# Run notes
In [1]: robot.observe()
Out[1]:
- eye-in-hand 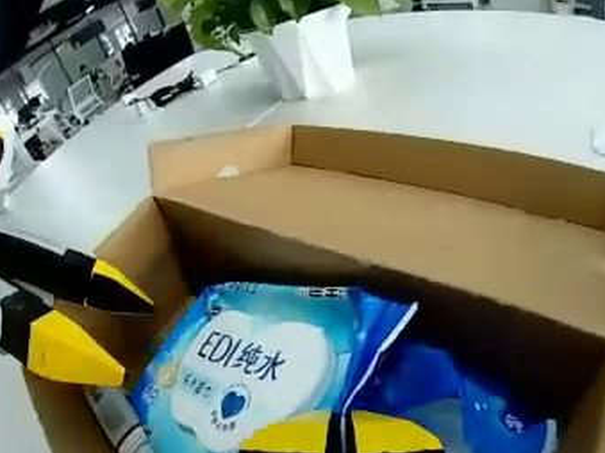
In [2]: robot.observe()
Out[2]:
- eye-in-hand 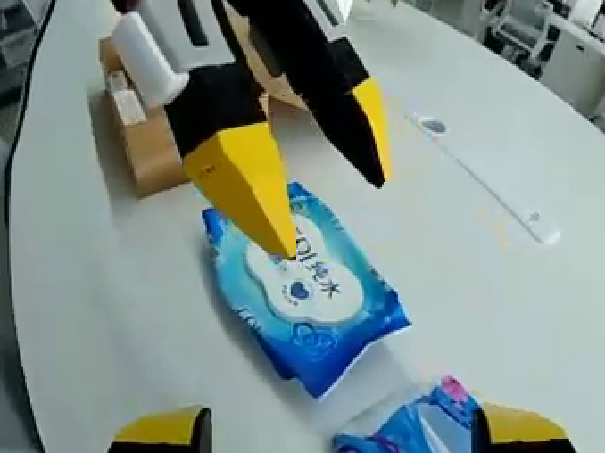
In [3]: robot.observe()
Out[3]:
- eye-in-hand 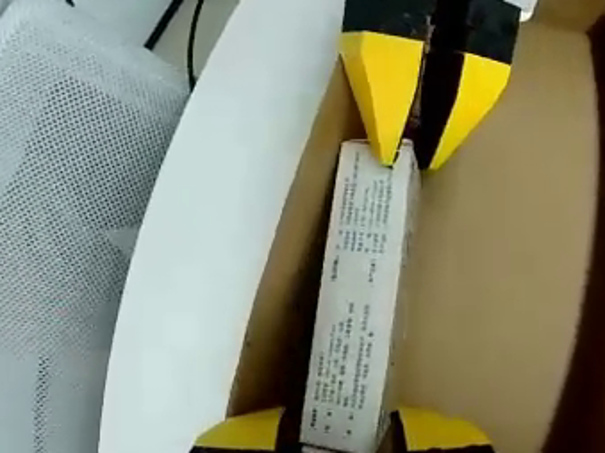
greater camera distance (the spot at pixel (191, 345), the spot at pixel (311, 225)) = spot at pixel (191, 345)
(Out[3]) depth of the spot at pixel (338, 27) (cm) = 24.8
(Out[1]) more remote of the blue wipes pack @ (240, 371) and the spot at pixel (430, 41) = spot at pixel (430, 41)
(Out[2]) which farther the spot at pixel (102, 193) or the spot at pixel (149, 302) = spot at pixel (102, 193)
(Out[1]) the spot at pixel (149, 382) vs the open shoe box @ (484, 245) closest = open shoe box @ (484, 245)
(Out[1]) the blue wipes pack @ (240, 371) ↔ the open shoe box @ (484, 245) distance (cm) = 13.0
